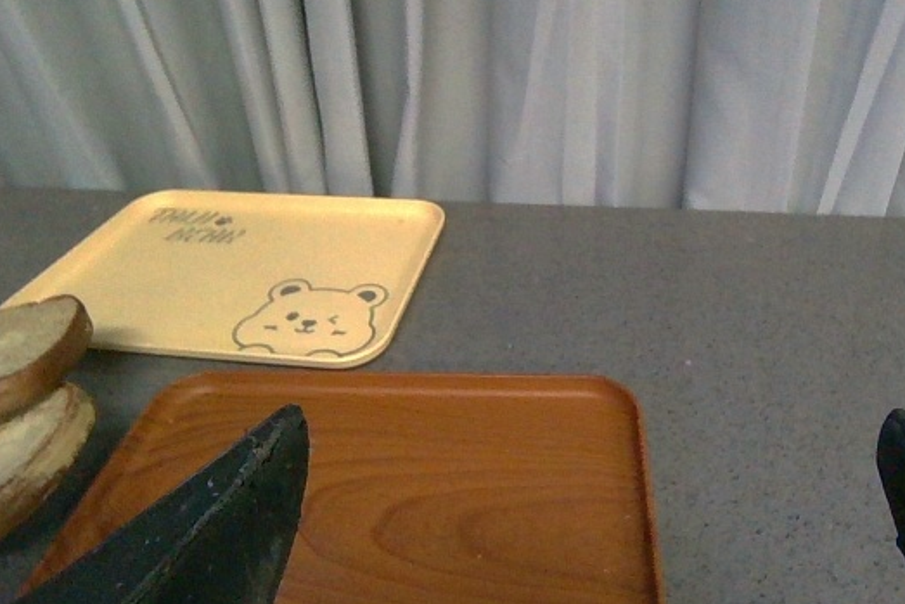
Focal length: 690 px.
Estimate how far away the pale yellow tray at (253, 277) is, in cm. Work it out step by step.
True size ≈ 30.7 cm
Edges: (47, 268), (414, 286)
Size in the image = √((414 - 47)² + (286 - 268)²) = 367 px
Distance from the camera = focal length × true size / size in the image = 690 × 30.7 / 367 = 57.7 cm
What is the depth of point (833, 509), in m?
0.376
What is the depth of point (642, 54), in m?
0.601
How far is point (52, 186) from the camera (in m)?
0.723
